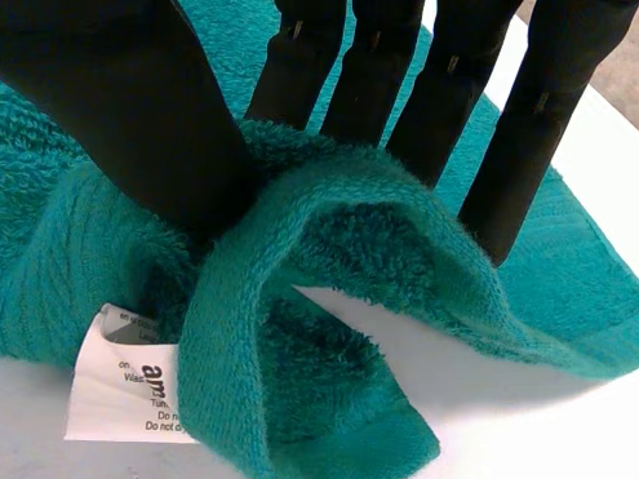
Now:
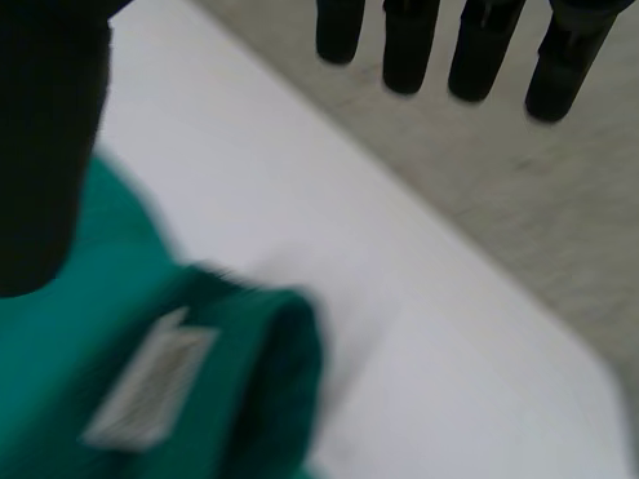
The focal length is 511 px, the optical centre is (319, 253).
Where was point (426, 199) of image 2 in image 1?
out of view
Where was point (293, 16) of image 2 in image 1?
out of view
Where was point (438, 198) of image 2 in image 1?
out of view
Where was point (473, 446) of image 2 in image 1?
out of view
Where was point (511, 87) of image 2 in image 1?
out of view
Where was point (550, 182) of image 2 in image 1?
out of view
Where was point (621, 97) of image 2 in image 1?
out of view
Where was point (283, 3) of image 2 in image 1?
out of view
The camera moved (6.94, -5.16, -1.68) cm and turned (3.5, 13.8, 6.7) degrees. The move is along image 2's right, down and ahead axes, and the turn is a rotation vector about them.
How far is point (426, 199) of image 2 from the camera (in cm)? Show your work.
Same point in image 1: out of view, so can't triangulate
Depth by eye ~ 61.3 cm
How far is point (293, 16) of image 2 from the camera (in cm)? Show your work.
Same point in image 1: out of view, so can't triangulate
Depth by eye ~ 57.0 cm
